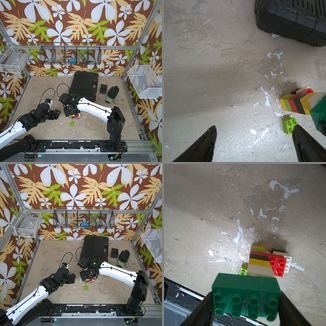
| the giraffe at (300, 104) z distance from camera | 0.19 m |
| sideways alignment to the giraffe at (300, 104) | right by 0.09 m |
